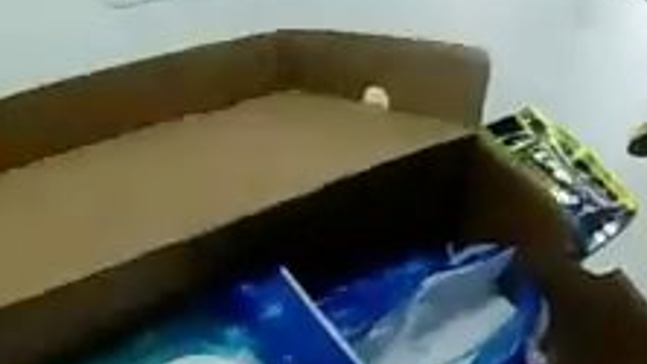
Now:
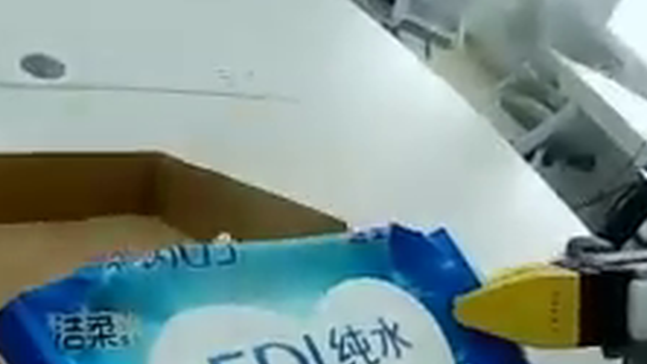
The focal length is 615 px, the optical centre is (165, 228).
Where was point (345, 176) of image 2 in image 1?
[460, 22]
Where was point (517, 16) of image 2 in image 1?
out of view
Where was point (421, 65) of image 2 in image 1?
out of view
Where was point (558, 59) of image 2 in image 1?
out of view
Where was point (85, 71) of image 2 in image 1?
out of view
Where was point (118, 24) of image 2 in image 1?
out of view
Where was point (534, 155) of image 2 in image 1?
out of view
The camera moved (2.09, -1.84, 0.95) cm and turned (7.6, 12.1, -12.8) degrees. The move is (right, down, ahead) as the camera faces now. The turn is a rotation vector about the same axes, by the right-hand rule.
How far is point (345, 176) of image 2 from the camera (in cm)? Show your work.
In image 1: (460, 22)
Lens distortion: too large to triangulate
Estimated depth ≈ 54.6 cm
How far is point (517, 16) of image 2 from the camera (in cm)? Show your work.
In image 1: out of view, so can't triangulate
Estimated depth ≈ 310.8 cm
